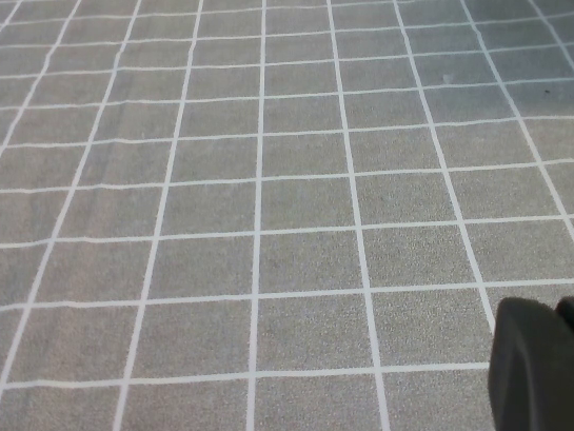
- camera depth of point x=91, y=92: 413 mm
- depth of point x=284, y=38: 447 mm
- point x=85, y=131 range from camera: 381 mm
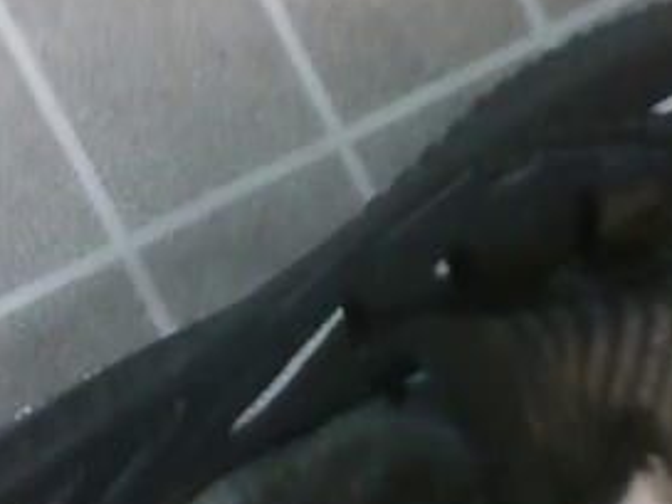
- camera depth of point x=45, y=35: 236 mm
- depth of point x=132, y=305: 236 mm
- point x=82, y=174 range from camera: 236 mm
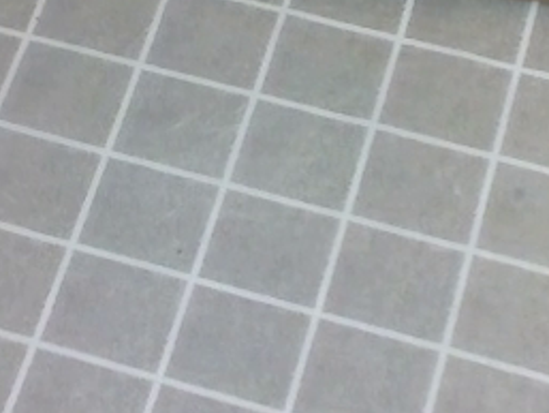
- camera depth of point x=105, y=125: 504 mm
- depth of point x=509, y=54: 508 mm
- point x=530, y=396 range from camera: 460 mm
